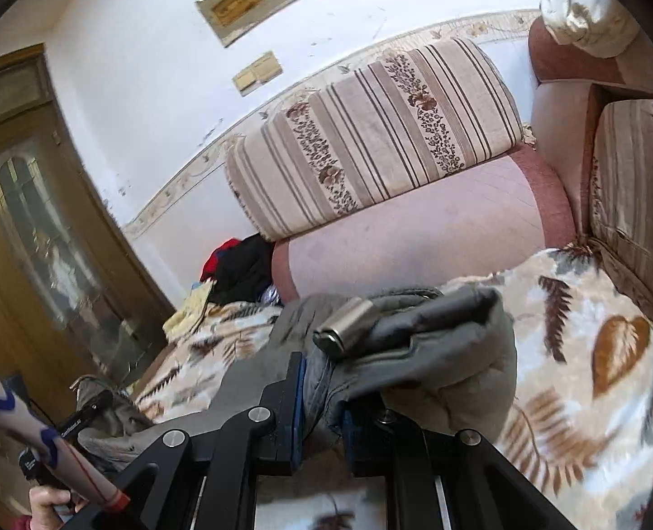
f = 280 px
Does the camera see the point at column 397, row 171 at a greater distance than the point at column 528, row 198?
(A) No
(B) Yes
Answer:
B
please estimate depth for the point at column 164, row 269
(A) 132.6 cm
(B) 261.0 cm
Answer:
A
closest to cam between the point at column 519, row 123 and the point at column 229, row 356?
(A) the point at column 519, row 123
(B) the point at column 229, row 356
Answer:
A
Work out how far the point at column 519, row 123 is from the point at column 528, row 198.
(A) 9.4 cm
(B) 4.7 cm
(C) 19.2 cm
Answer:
C
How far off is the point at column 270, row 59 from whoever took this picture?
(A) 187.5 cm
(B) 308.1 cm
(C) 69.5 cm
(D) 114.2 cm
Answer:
C
